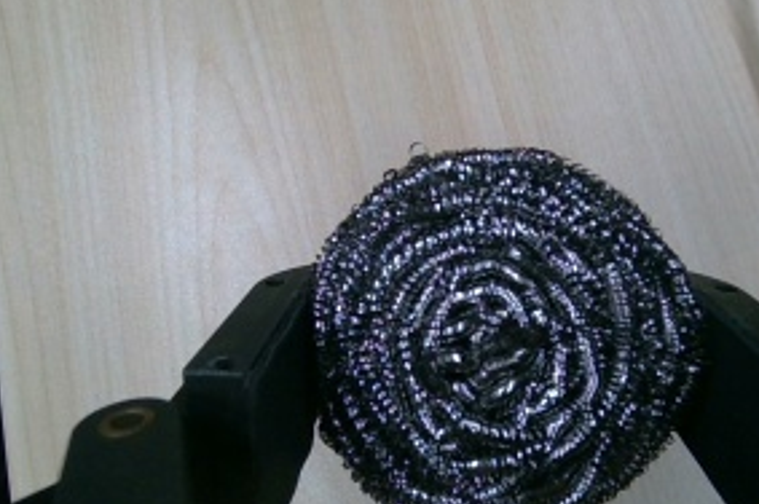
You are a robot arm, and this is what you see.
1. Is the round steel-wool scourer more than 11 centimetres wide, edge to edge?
no
